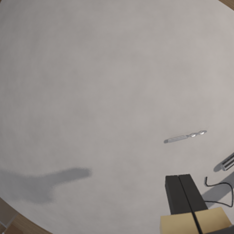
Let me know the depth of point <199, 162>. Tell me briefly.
Around 23.2 cm.
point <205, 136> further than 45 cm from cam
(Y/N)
N
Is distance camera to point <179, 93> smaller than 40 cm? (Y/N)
Y
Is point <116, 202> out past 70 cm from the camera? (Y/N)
N
